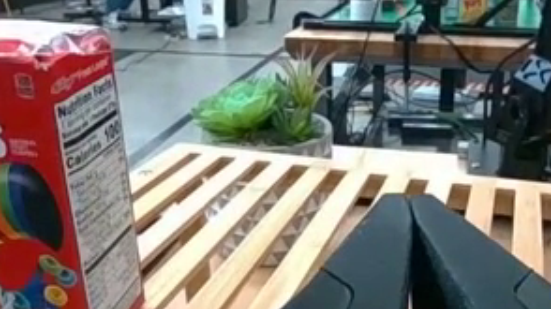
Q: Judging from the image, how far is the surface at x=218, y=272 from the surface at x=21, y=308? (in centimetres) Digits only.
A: 9.3
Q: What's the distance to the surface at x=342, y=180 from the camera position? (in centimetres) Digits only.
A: 40.6
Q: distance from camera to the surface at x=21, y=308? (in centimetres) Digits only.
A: 23.9
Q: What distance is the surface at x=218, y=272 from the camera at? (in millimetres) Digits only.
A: 306
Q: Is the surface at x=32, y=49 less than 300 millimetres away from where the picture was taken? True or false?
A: True
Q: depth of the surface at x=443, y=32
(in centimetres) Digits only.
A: 167.7
